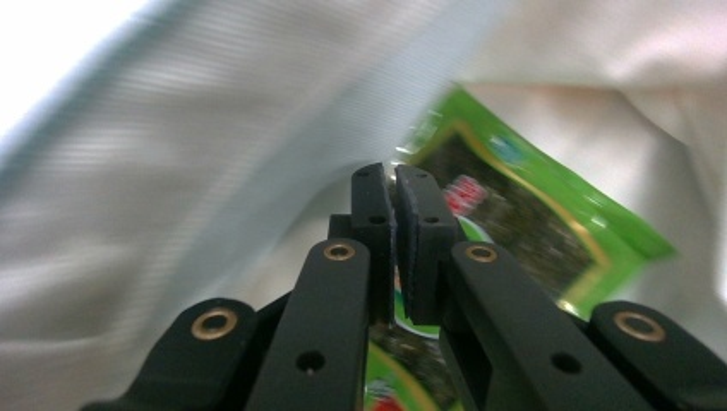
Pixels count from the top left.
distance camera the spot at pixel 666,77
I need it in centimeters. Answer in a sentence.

From the lens, the spot at pixel 666,77 is about 14.8 cm away.

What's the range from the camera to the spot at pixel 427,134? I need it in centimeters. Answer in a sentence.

The scene depth at the spot at pixel 427,134 is 16.4 cm.

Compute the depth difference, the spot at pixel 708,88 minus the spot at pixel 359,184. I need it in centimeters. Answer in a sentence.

The range offset of the spot at pixel 708,88 beyond the spot at pixel 359,184 is 4.7 cm.

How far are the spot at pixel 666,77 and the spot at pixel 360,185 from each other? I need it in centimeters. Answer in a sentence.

Measured point to point, the spot at pixel 666,77 and the spot at pixel 360,185 are 13.8 cm apart.

